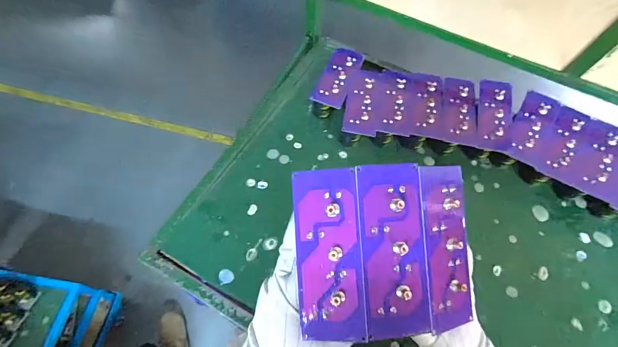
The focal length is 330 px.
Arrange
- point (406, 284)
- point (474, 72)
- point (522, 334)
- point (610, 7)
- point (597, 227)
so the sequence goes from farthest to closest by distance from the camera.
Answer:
point (474, 72) → point (597, 227) → point (522, 334) → point (610, 7) → point (406, 284)

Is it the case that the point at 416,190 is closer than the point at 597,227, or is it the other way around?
the point at 416,190

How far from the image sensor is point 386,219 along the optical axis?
0.883ft

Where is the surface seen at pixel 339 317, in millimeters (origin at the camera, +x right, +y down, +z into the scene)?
(24, 115, 262)

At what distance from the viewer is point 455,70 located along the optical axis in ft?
2.096

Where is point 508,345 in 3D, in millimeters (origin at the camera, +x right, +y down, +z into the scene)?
(265, 229, 438)

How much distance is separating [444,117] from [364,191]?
35.3 centimetres

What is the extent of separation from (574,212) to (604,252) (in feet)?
0.225

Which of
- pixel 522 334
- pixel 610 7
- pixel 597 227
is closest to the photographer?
pixel 610 7

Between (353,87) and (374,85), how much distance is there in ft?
0.128

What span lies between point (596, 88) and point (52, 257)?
6.313ft

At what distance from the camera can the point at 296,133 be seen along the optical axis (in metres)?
0.592

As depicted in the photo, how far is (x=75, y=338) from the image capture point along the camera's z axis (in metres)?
1.062

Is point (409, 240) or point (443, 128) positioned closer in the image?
point (409, 240)

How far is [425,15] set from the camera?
540 millimetres

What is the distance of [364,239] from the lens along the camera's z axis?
0.868 feet

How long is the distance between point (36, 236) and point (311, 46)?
1551 mm

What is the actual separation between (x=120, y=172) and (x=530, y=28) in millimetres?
1683

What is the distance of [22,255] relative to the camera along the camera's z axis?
1437mm

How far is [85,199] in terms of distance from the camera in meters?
1.567

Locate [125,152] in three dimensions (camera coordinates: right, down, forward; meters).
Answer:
(-0.895, -0.104, 1.609)

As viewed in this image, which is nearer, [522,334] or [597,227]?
[522,334]

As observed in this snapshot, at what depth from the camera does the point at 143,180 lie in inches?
63.47
